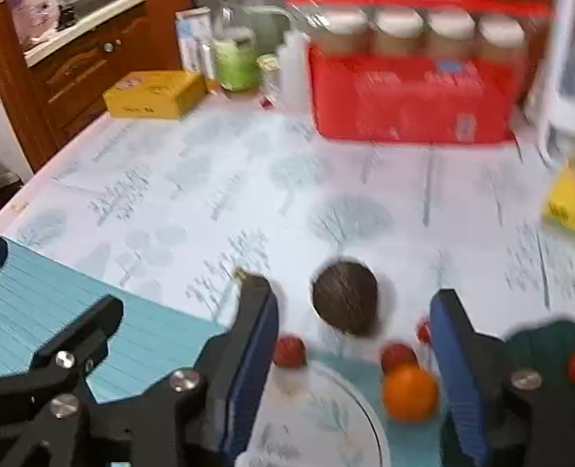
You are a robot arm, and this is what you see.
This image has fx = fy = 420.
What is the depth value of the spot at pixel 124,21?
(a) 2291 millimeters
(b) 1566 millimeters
b
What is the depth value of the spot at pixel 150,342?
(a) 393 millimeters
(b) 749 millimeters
a
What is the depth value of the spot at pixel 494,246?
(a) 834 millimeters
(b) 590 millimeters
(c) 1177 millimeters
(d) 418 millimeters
d
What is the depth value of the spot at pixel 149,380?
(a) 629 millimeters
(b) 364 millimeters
b
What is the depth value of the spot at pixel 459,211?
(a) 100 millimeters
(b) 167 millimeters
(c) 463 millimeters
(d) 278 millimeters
c
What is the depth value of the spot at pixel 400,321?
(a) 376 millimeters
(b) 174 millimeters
a
